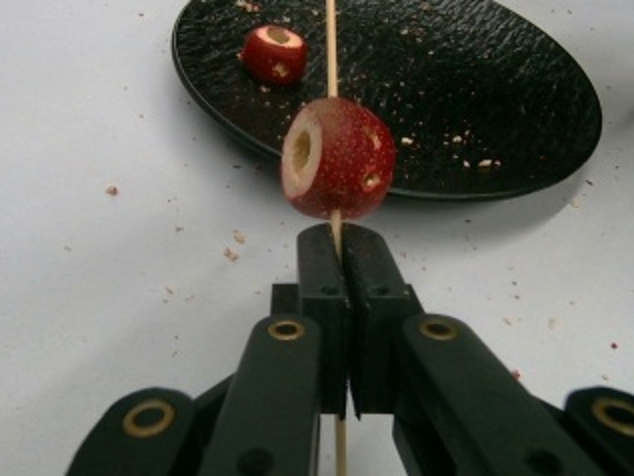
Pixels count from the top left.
Which way should a virtual pan shift the view, left or right, so that the plate at (479, 91) drifts toward the edge? Left.
To look directly at the plate at (479, 91), should a person sharing the camera's viewpoint turn right or left? Right.
